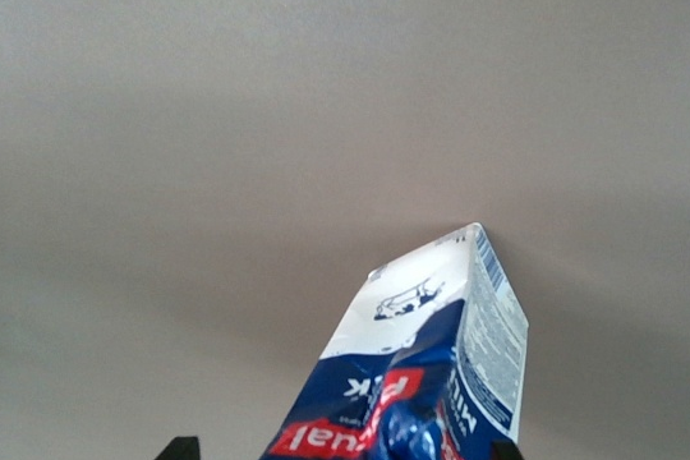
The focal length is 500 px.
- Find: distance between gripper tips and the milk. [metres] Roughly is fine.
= 0.05
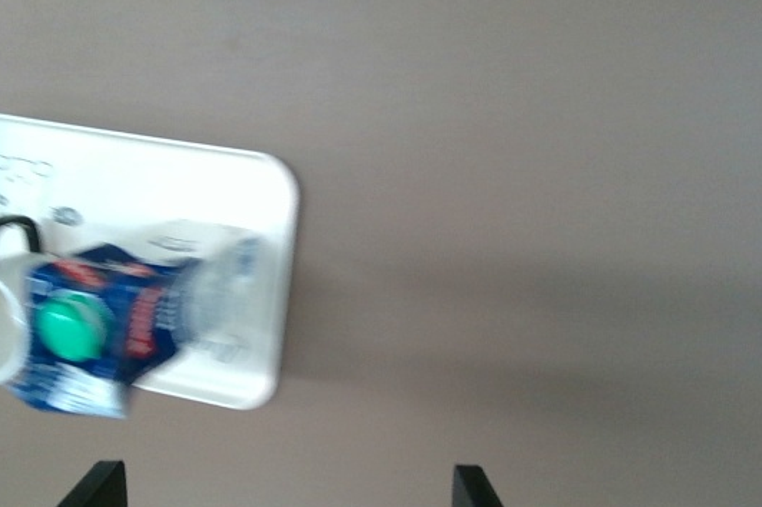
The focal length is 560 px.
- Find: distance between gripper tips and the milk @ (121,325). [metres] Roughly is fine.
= 0.16
